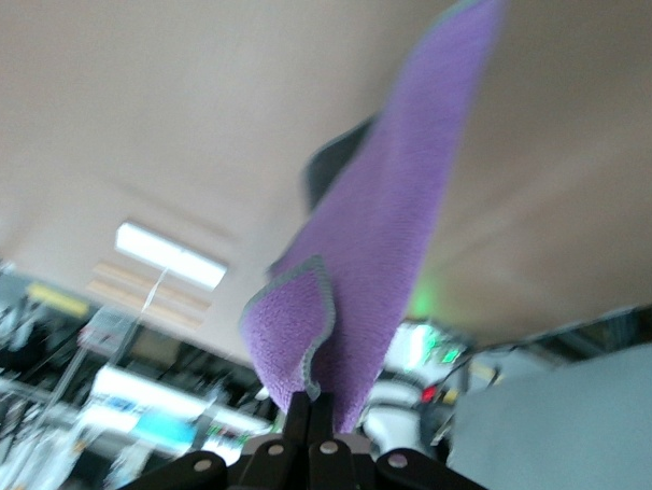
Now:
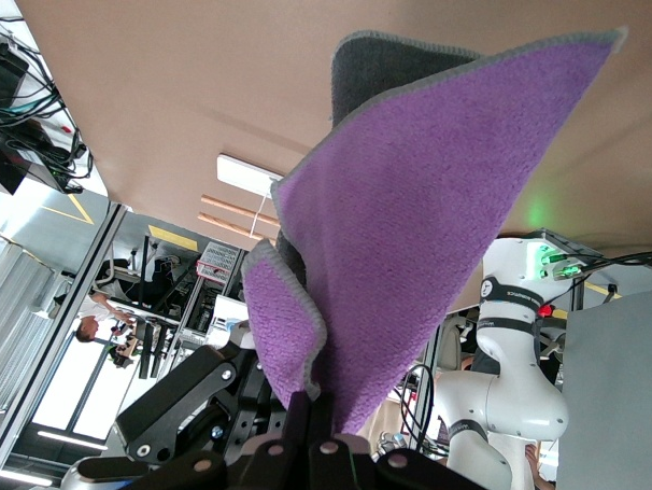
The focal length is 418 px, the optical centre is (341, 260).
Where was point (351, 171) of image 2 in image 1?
moved
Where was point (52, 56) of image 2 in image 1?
out of view
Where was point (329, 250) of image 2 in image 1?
moved
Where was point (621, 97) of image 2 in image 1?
[480, 214]
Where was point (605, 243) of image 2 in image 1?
[477, 331]
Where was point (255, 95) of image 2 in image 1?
[167, 172]
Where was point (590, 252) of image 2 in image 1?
[467, 338]
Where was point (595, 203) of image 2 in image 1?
[468, 296]
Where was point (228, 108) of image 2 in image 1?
[138, 180]
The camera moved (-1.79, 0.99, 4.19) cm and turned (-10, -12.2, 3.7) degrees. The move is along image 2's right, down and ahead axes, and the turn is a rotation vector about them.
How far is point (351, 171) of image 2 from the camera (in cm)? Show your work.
In image 1: it moved, so can't triangulate
Depth by eye ≈ 17.7 cm
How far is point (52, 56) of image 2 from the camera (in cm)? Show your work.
In image 1: out of view, so can't triangulate
Depth by eye ≈ 73.6 cm
